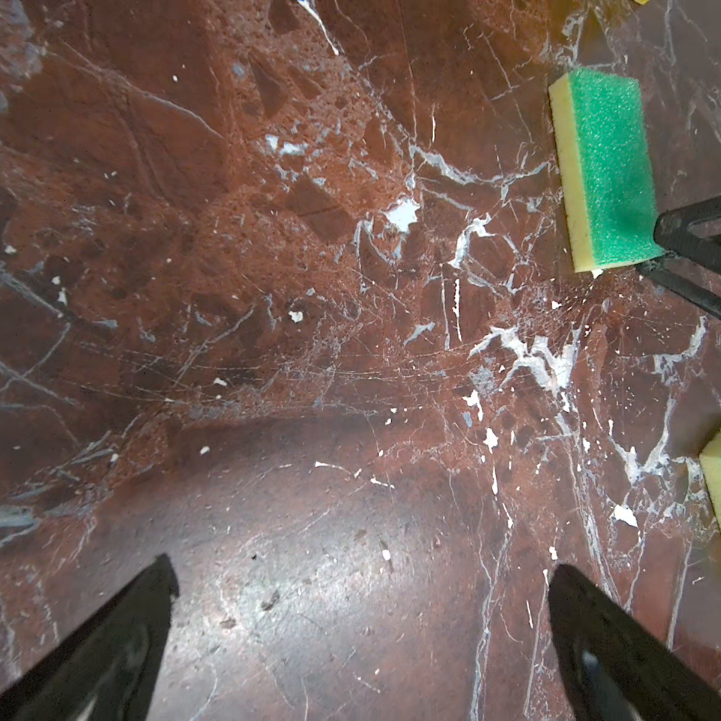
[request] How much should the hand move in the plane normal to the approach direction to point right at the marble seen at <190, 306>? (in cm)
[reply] Left by 6.7 cm, then up by 3.3 cm
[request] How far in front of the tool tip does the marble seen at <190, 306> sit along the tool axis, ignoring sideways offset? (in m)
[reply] 0.091 m
